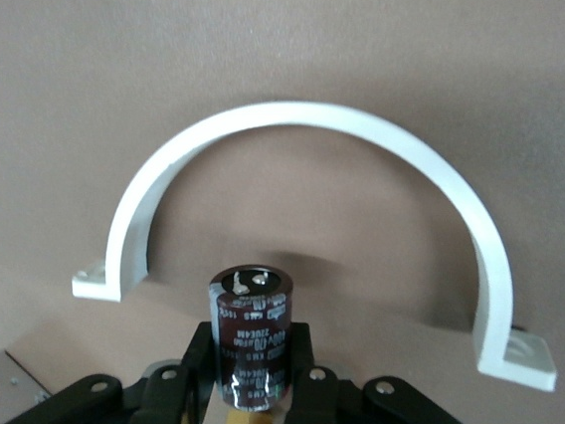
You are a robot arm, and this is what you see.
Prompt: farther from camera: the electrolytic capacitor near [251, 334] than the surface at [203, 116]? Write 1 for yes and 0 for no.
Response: 0

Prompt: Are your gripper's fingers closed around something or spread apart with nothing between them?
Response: Closed around something

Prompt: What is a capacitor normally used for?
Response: Storing electrical charge

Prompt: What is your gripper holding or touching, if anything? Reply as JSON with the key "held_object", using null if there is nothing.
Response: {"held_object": "capacitor"}

